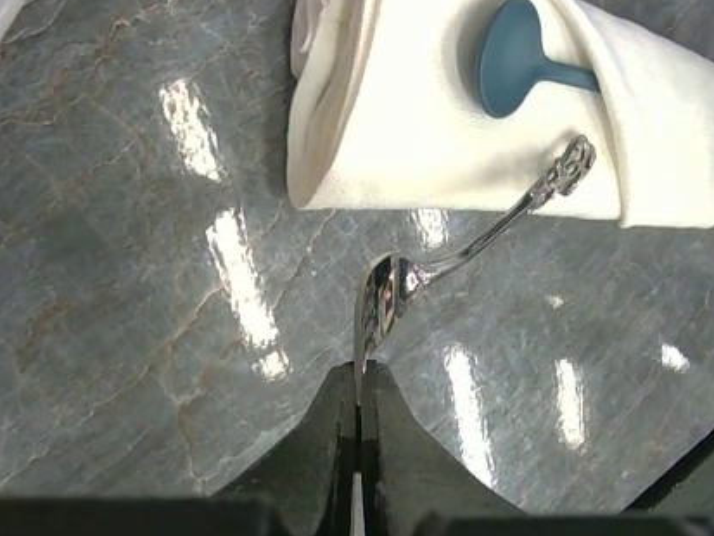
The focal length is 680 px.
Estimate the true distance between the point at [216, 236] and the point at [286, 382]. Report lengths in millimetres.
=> 67
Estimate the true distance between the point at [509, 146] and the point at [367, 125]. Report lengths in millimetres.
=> 72
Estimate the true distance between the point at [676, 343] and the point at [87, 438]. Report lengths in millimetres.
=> 355
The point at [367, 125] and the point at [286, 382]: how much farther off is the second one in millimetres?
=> 47
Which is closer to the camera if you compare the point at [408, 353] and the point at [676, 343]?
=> point at [408, 353]
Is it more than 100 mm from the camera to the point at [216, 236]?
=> Yes.
